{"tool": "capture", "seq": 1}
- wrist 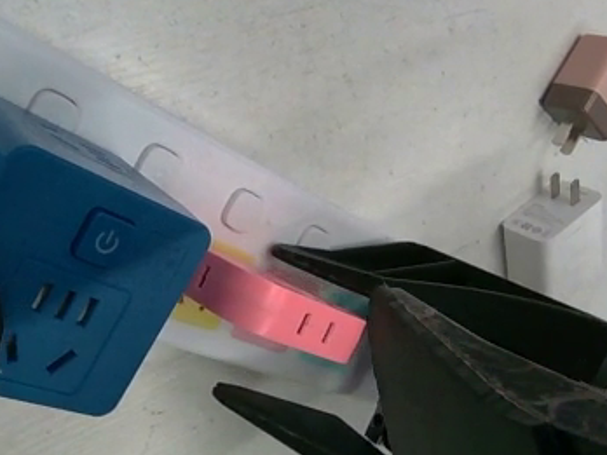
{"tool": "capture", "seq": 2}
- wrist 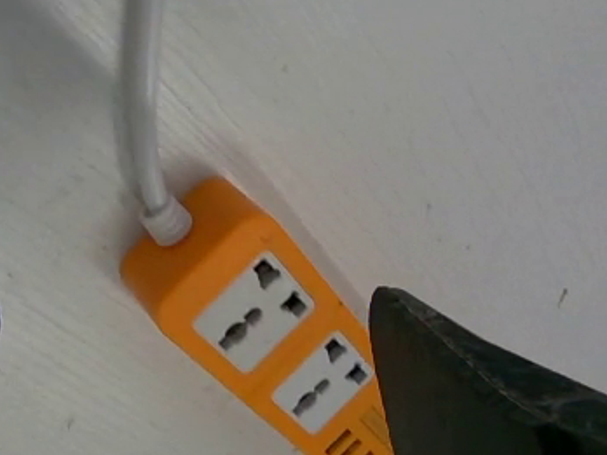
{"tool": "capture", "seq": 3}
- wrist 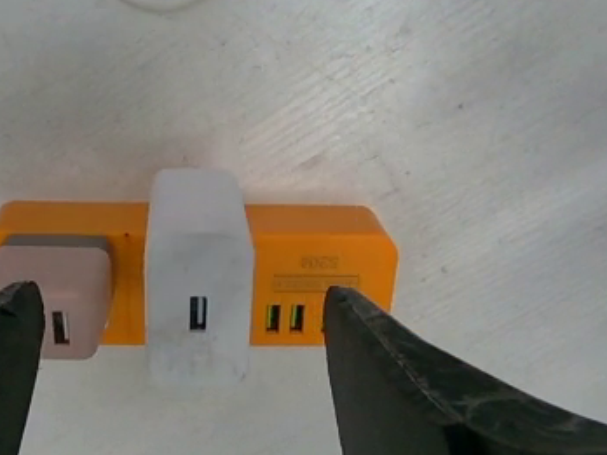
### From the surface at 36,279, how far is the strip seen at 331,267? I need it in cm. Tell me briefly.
My estimate is 11.1 centimeters.

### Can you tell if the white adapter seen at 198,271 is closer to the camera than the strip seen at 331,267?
Yep

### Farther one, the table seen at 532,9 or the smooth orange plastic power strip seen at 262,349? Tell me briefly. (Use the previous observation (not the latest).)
The table, I'd say.

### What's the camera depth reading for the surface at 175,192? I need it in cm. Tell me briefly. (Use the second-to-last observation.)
Looks like 22.2 centimeters.

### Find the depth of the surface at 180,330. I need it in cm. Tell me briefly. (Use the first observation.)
The camera is 26.1 centimeters from the surface at 180,330.

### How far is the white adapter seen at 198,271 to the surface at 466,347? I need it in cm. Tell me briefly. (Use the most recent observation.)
Best guess: 17.5 centimeters.

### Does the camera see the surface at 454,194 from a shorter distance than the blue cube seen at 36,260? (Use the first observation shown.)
Nope

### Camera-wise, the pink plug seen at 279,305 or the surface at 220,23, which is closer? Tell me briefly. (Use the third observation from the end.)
Should be the pink plug seen at 279,305.

